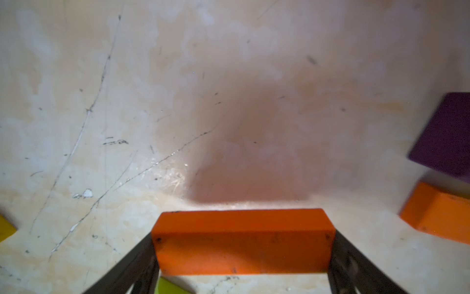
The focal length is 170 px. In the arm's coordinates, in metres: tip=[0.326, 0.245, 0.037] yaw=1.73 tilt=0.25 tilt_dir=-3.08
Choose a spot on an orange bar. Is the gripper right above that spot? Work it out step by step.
Orange bar: at (242, 241)
Going straight down, the gripper lands at: (236, 239)
Error right in the image ≈ 0.003 m
Error up in the image ≈ 0.007 m
Image right, in the arm's axes = (cos(yaw), sin(yaw)) = (cos(1.73), sin(1.73)) = (-0.159, 0.987)
Image up, in the arm's axes = (-sin(yaw), cos(yaw)) = (-0.987, -0.159)
Move = error right × image right + error up × image up = 0.003 × (-0.159, 0.987) + 0.007 × (-0.987, -0.159) = (-0.007, 0.002) m
Goal = tip + move = (0.326, 0.245) + (-0.007, 0.002) = (0.319, 0.247) m
Distance to move = √((-0.007)² + 0.002²) = 0.007 m
Lined up (within 0.02 m)? 0.007 < 0.02, so yes
